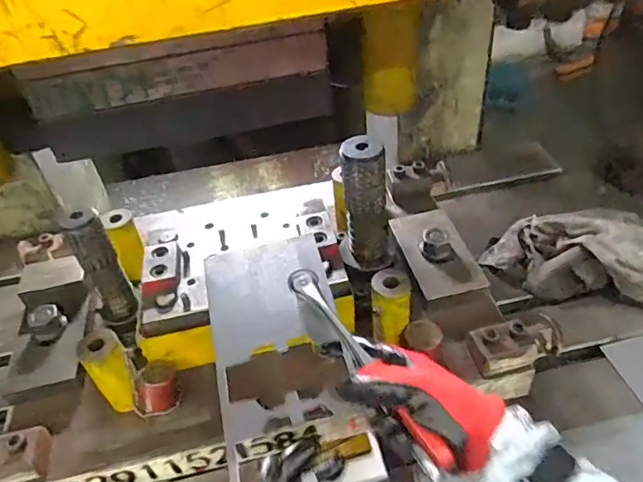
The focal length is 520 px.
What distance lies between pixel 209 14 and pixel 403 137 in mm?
931

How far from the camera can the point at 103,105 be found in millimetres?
387

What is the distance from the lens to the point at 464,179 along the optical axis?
3.619 feet

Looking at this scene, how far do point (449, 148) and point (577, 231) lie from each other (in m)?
0.342

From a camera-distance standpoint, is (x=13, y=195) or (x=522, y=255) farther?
(x=13, y=195)

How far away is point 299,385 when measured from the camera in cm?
56.9

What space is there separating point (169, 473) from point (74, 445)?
0.104 metres

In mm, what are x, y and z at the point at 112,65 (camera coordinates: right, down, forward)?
(-145, -122, 362)

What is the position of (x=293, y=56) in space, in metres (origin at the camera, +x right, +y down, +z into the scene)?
(-0.021, -0.137, 0.388)

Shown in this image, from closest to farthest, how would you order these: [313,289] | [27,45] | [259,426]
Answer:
[27,45] → [259,426] → [313,289]

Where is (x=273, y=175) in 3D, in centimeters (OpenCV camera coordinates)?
(-13.3, -18.4, 145.5)

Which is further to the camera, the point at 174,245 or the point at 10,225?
the point at 10,225

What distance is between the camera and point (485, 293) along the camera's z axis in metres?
0.628

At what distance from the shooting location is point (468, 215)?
3.298 ft

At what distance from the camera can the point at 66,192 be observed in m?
1.040

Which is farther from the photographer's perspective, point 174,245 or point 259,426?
point 174,245

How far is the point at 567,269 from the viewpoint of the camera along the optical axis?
0.783 metres

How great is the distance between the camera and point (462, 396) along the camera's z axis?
38.9cm

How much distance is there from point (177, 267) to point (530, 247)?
0.551m

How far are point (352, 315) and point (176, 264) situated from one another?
0.684 ft

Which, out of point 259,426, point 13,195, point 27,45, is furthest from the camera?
point 13,195

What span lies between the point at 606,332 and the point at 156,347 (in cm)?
61.9

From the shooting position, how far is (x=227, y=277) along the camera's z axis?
531 mm
